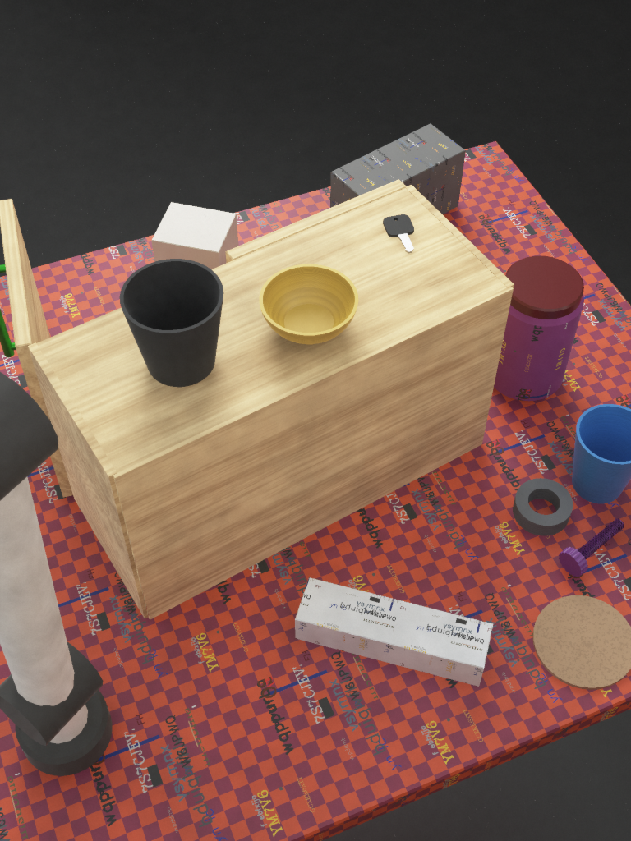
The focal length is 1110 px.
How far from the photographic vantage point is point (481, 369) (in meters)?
1.066

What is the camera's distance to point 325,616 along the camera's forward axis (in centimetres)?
101.1

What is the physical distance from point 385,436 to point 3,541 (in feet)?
1.573

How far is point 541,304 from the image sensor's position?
110.7cm

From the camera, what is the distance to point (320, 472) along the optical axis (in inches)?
40.76

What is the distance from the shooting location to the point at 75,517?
1122 mm

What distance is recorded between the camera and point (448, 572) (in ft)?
3.557

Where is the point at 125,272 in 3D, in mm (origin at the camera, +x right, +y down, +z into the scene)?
(-231, -180, 1341)

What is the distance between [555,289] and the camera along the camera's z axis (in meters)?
1.120

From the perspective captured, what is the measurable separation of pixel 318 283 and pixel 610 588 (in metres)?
0.413

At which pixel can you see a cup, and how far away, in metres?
[608,443], 1.139 metres

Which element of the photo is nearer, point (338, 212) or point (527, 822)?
point (338, 212)

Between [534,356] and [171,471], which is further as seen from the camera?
[534,356]

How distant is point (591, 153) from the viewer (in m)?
2.916

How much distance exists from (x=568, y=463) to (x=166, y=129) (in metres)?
2.102

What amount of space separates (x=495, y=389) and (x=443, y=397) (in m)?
0.181

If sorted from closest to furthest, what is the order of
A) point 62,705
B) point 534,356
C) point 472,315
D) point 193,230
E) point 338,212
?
point 62,705 → point 472,315 → point 338,212 → point 534,356 → point 193,230

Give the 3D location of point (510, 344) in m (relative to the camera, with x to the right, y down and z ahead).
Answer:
(0.204, -0.079, 1.155)
